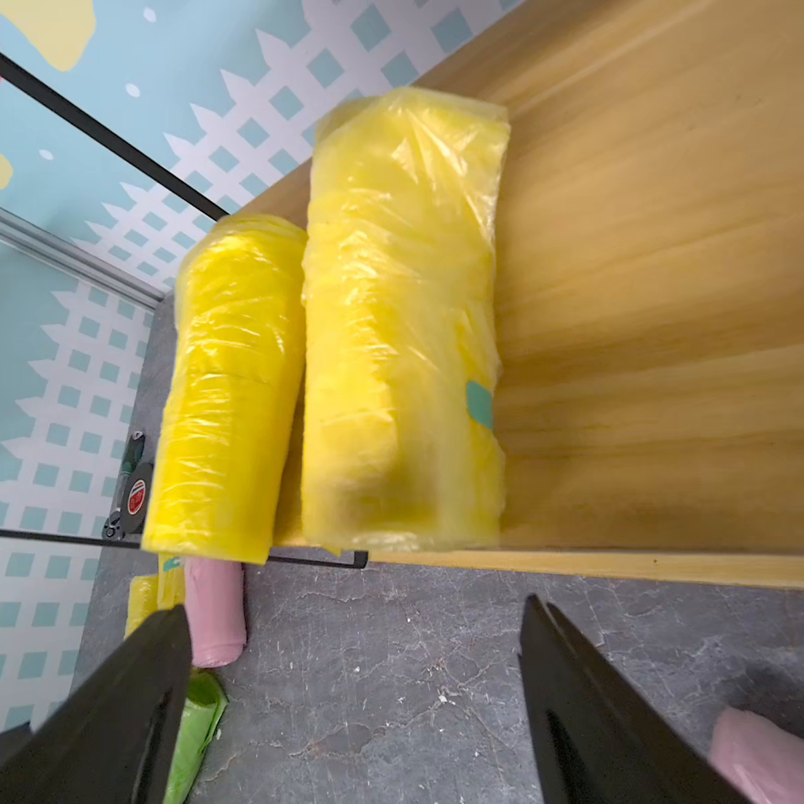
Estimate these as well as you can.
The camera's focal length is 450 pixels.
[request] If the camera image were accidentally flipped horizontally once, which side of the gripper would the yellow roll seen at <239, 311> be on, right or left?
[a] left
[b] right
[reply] b
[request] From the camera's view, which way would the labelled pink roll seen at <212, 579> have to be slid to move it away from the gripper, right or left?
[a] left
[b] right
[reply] a
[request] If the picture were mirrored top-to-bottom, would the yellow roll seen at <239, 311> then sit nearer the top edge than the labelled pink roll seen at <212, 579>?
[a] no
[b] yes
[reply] a
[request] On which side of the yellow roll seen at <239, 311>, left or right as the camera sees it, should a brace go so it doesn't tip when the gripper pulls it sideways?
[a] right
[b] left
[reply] a
